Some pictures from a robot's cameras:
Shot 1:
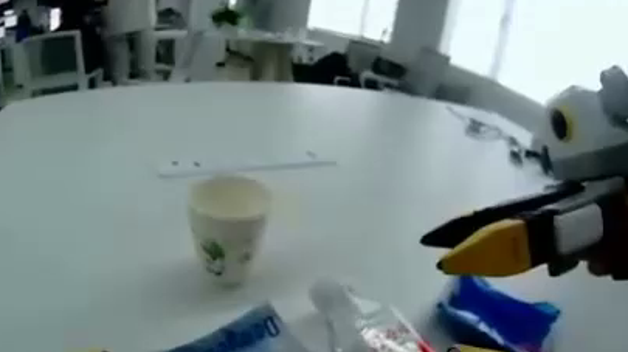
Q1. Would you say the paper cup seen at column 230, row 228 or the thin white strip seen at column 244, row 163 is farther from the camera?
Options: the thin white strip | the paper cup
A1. the thin white strip

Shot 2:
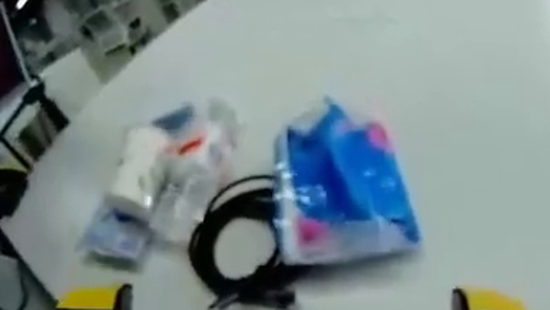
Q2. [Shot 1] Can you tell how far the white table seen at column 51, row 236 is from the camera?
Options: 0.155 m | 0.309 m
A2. 0.309 m

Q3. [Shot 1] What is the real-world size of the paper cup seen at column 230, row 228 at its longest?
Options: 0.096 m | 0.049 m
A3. 0.096 m

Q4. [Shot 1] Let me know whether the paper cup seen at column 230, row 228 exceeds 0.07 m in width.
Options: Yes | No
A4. No

